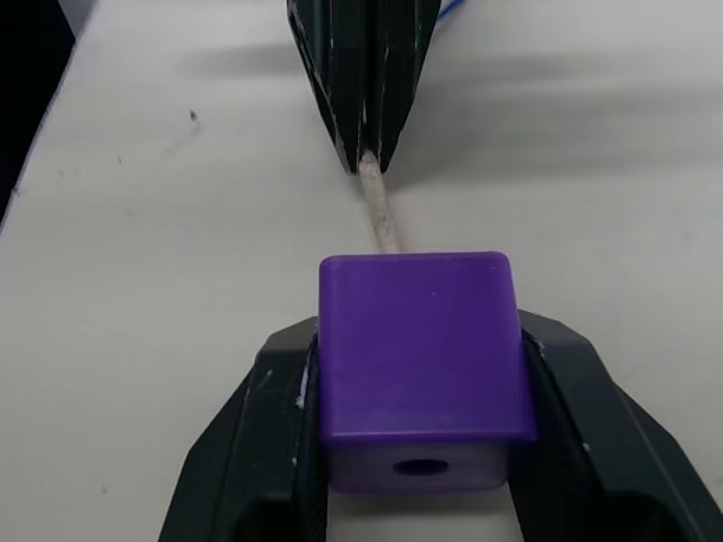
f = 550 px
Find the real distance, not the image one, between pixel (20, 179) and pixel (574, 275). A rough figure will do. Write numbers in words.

fifteen centimetres

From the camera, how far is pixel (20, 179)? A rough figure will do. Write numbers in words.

fifteen centimetres

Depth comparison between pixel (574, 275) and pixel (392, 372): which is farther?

pixel (574, 275)

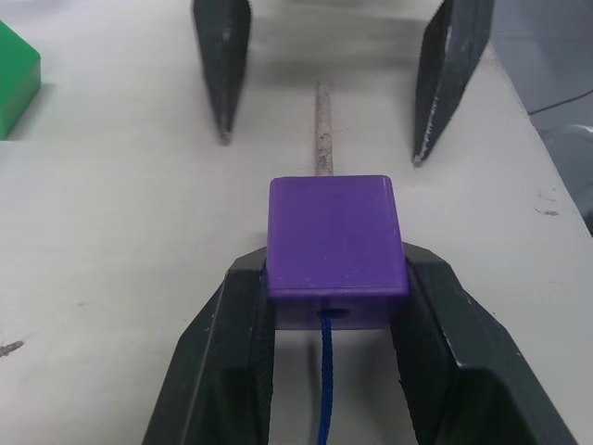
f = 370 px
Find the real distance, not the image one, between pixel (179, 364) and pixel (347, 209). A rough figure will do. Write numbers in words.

five centimetres

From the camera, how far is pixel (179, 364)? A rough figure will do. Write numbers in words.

six centimetres

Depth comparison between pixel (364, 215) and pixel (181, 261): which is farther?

pixel (181, 261)

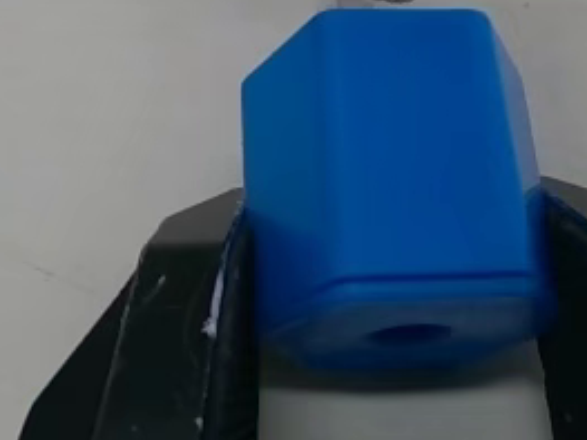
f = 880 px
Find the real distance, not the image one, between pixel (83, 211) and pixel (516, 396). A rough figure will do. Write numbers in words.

five centimetres

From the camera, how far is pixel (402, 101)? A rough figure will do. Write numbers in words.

eight centimetres

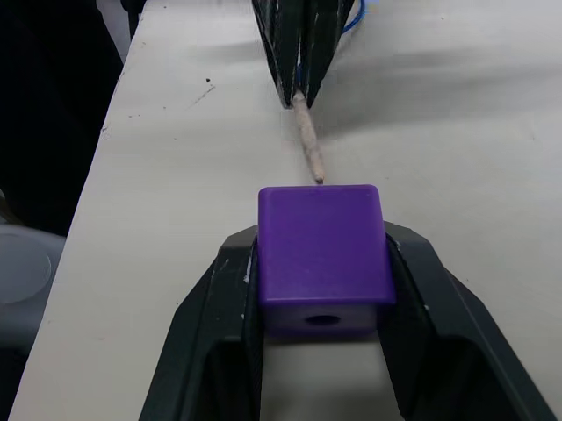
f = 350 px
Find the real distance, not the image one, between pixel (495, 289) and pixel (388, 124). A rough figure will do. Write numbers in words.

seven centimetres

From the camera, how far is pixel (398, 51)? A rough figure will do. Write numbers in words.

seventeen centimetres

